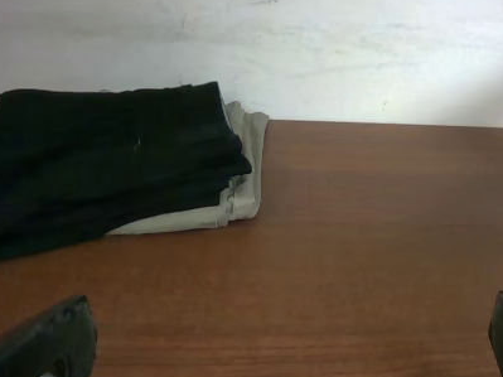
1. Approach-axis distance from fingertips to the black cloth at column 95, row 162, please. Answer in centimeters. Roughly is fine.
Roughly 29 cm
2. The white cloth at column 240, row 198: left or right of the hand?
Left
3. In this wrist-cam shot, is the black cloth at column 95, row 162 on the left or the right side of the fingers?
Left
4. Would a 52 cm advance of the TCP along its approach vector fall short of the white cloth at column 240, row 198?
No
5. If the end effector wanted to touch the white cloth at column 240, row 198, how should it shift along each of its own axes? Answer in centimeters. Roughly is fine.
Left: 6 cm, down: 13 cm and forward: 28 cm
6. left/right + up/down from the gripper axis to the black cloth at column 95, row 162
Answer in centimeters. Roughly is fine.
Left: 20 cm and down: 10 cm
